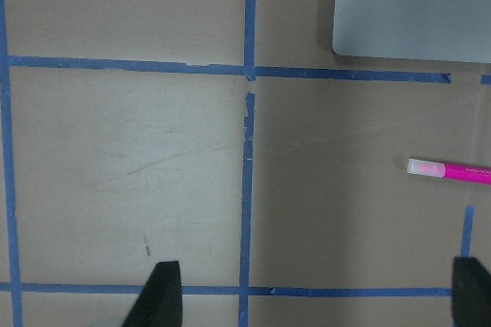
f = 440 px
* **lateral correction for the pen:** Right.
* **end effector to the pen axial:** 0.30 m.
